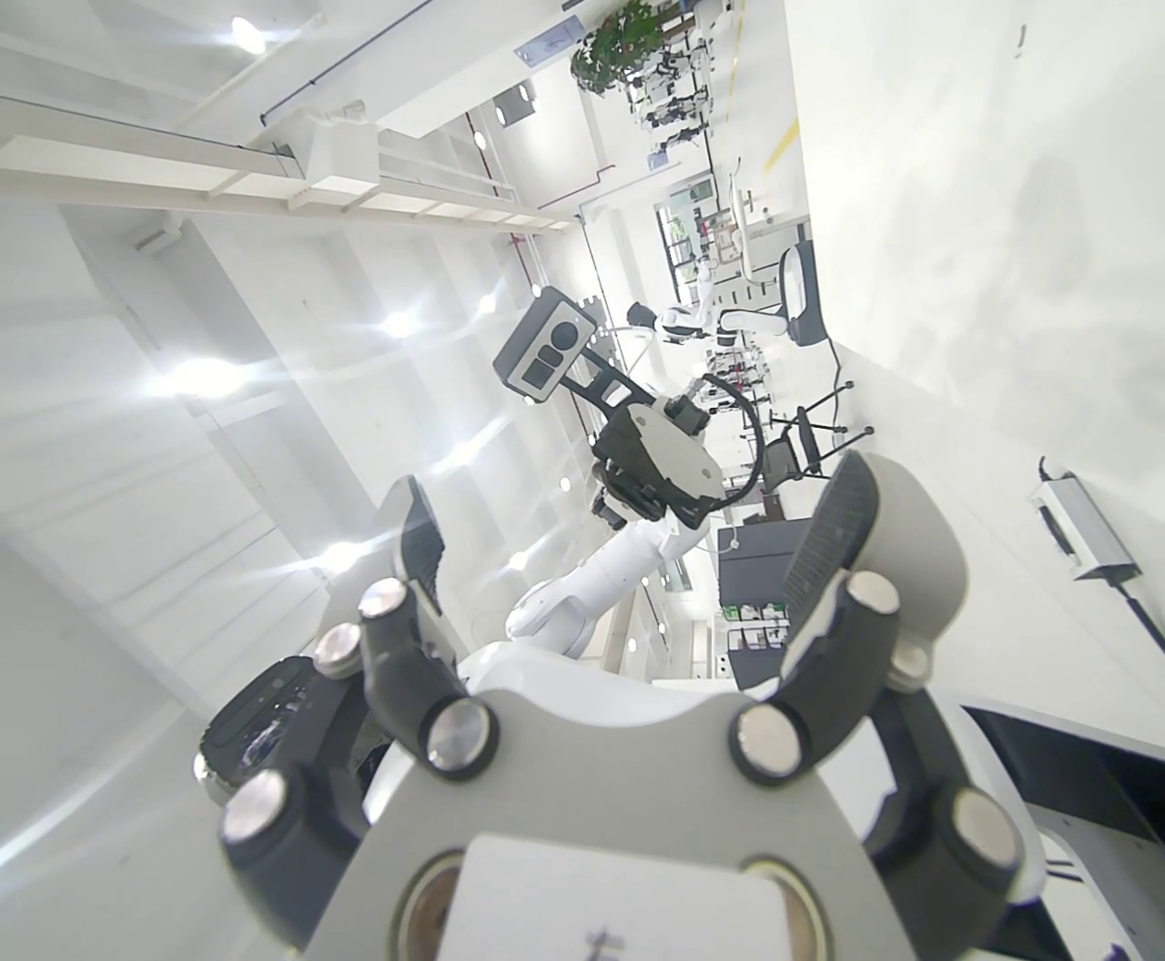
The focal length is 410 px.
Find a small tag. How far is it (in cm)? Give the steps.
Position in the image: (528, 899)
Edges: (454, 897), (783, 897)
Size in pixels = 783 - 454 = 329 px
Physical size ~ 3.6 cm
Distance from the camera = focal length * physical size / size in pixels = 410 * 3.6 / 329 = 4.5 cm
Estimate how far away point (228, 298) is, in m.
4.131
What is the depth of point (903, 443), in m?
2.170
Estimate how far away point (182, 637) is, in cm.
352.7
